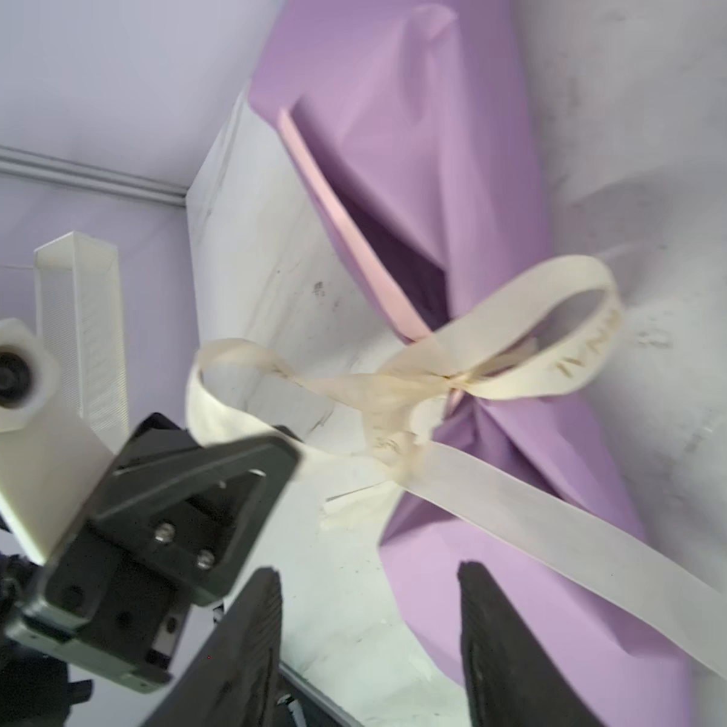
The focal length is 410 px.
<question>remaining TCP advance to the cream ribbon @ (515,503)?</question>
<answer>around 64mm</answer>
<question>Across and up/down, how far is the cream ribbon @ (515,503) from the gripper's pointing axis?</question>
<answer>65mm to the right, 43mm down</answer>
